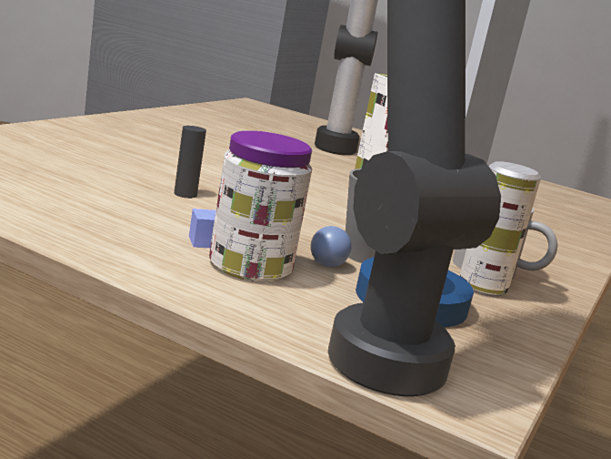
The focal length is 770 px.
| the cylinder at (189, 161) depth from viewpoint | 92.3 cm. |
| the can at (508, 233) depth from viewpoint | 78.6 cm. |
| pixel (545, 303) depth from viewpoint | 82.2 cm. |
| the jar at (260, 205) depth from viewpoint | 70.4 cm. |
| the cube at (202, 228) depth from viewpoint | 78.5 cm. |
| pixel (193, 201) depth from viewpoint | 93.0 cm. |
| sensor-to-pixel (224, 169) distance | 72.2 cm. |
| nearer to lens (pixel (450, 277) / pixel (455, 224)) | Pixel (455, 224). |
